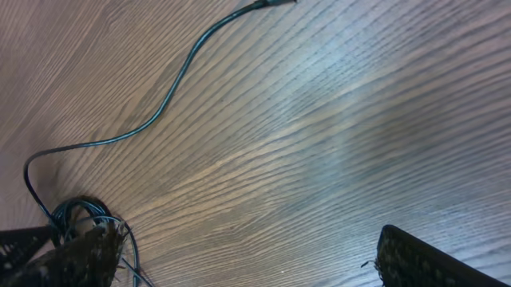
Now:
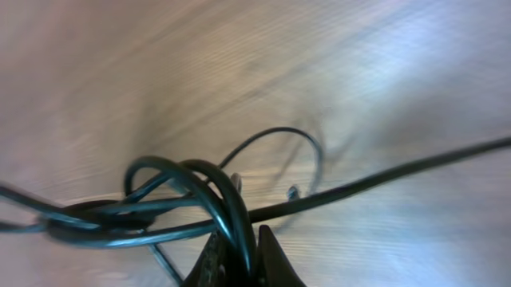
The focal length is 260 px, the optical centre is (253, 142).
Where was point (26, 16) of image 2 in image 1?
out of view
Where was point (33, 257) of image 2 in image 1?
out of view
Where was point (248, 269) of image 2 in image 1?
on the gripper
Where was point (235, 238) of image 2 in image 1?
on the gripper
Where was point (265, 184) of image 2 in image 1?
[140, 222]
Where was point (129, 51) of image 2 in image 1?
[14, 136]
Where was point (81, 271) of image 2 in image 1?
out of view
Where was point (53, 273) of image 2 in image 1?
out of view
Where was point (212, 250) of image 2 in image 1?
on the gripper
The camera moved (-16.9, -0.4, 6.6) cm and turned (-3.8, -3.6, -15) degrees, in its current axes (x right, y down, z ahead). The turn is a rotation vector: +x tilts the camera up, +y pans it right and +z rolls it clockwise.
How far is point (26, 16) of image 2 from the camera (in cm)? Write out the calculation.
In image 1: out of view, so can't triangulate
Depth by eye ≈ 50.6 cm
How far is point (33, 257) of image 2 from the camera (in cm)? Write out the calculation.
In image 1: out of view, so can't triangulate
Depth by eye ≈ 70.0 cm
